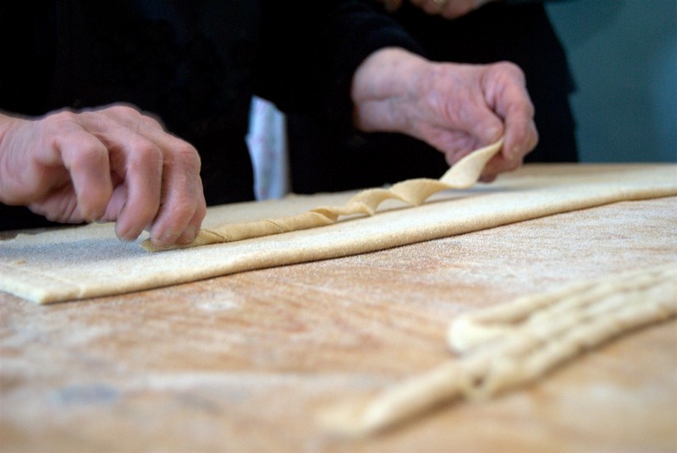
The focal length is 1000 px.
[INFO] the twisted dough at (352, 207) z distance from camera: 63.1 centimeters
